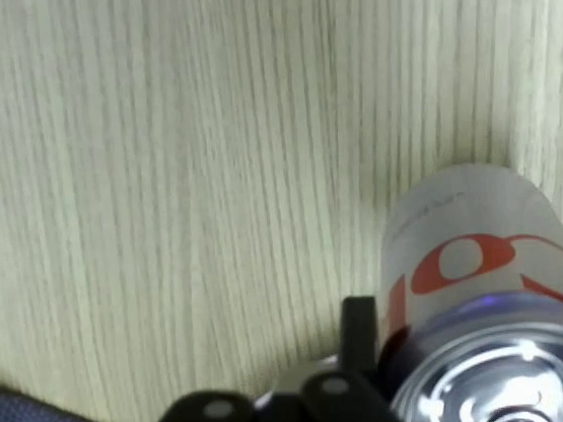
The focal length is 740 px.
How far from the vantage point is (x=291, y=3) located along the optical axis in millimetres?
253

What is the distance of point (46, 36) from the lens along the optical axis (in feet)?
0.870

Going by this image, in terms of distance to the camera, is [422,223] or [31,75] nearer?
[422,223]

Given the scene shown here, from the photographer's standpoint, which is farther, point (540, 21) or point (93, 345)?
point (93, 345)

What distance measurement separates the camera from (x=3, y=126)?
277 millimetres

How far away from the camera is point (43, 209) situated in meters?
0.286

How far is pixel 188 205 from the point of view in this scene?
280mm

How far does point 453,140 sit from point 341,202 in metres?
0.046

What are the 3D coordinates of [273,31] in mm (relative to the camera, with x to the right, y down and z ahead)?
(-2, -60, 257)

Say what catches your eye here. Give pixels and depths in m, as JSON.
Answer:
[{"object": "silver cola can", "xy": [469, 203], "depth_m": 0.191}]

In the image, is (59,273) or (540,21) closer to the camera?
(540,21)

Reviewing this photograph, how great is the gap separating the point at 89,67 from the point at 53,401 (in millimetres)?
138

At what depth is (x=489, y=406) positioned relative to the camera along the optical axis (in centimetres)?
14.1

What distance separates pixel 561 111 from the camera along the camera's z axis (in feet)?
0.835

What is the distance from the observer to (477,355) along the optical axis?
0.140m

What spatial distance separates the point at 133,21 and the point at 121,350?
127 millimetres

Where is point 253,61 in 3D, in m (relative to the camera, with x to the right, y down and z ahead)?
(-0.009, -0.051, 0.261)

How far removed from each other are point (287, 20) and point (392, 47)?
0.036 m
